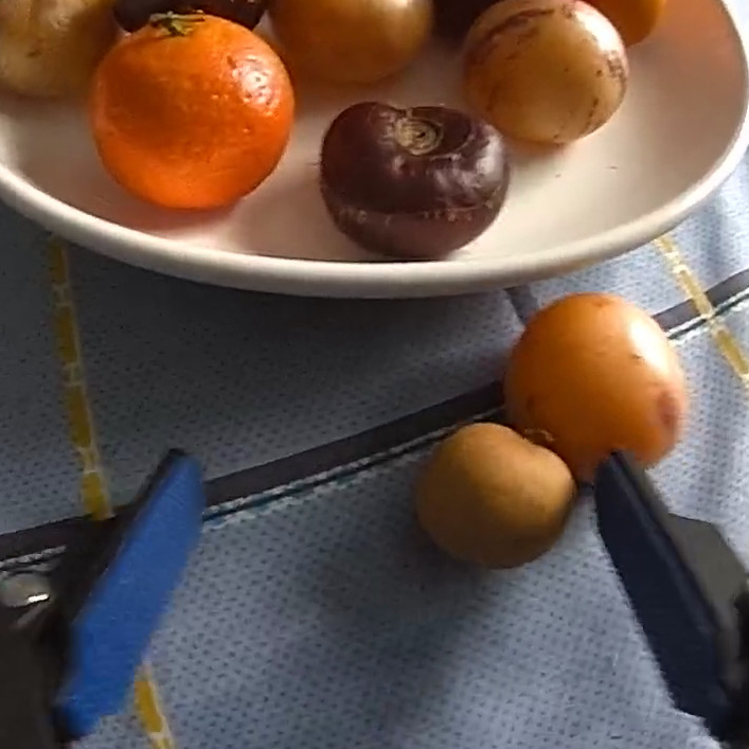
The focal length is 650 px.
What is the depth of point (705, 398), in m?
0.150
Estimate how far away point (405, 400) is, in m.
0.141
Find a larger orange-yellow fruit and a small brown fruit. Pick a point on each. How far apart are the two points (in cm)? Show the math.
Larger orange-yellow fruit: pixel (594, 387), depth: about 11.8 cm
Small brown fruit: pixel (492, 495), depth: about 10.8 cm
Difference in the image plane: about 2.7 cm
Depth difference = 11.8 - 10.8 = 1.0 cm
Straight-line distance = sqrt(difference in the image plane^2 + depth difference^2) = sqrt(2.7^2 + 1.0^2) = 2.9 cm
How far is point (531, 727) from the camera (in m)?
0.106
